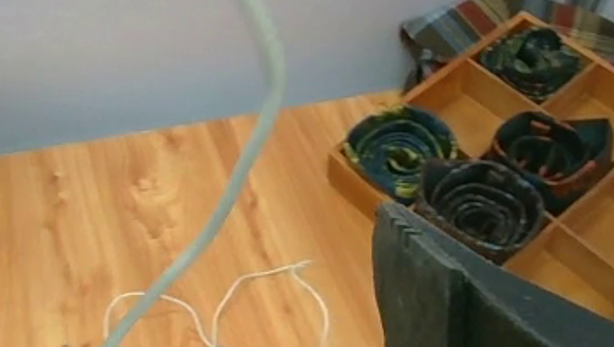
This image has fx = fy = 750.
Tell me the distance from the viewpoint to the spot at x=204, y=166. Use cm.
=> approximately 70.6 cm
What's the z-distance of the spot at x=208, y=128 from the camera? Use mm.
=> approximately 742 mm
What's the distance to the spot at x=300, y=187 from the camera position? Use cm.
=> approximately 70.7 cm
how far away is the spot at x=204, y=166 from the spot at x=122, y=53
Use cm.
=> approximately 13.6 cm
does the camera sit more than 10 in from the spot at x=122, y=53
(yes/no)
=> yes
